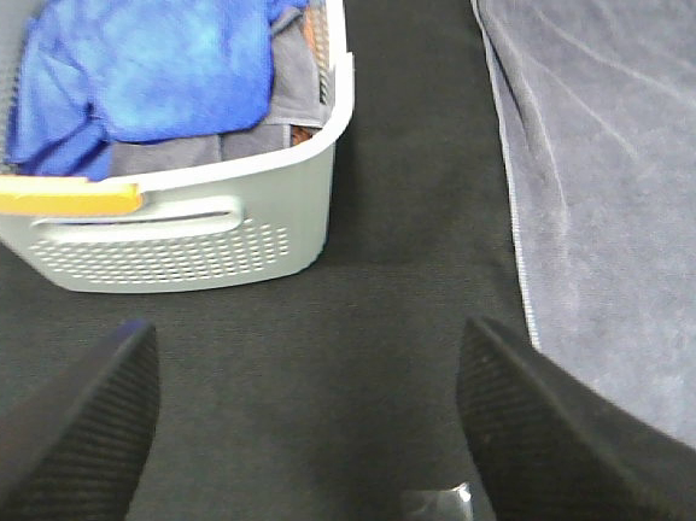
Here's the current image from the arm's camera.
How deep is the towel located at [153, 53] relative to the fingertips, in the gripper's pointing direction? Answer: 38.2 cm forward.
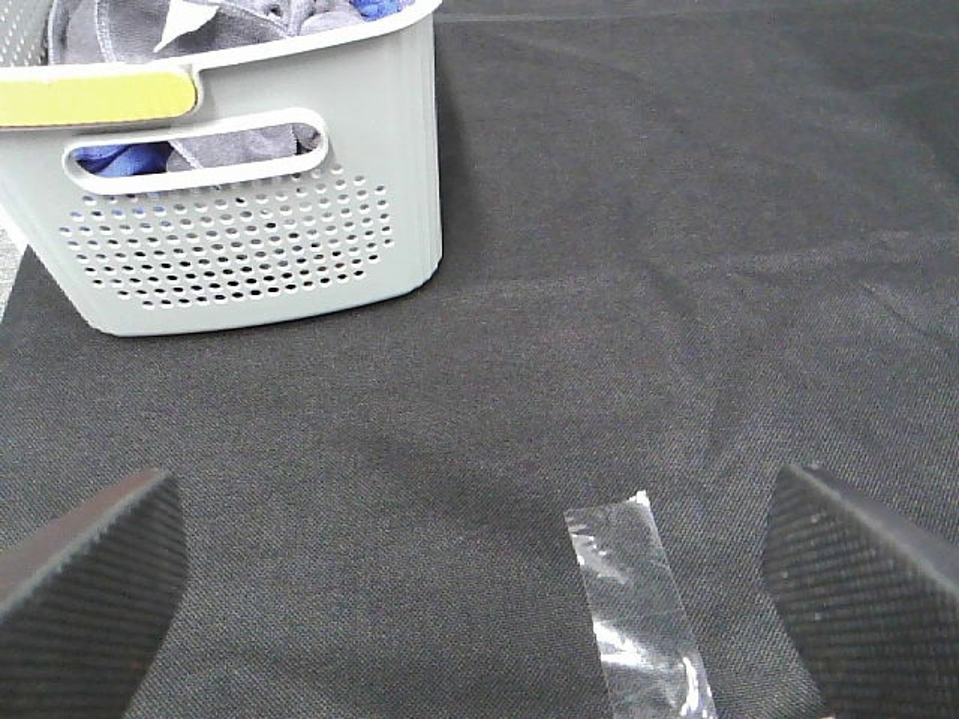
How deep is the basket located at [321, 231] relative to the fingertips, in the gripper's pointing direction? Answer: 30.1 cm forward.
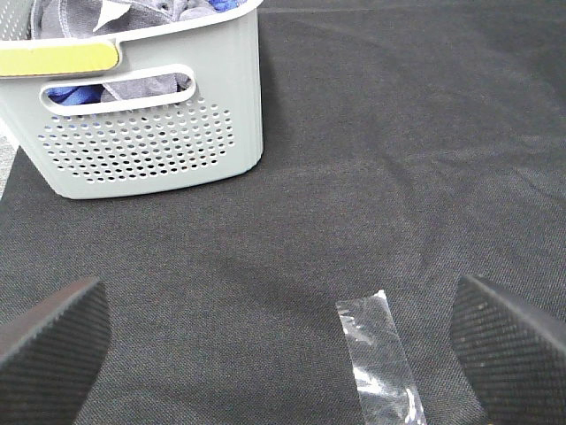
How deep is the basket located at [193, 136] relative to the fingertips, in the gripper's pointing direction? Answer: 30.2 cm forward.
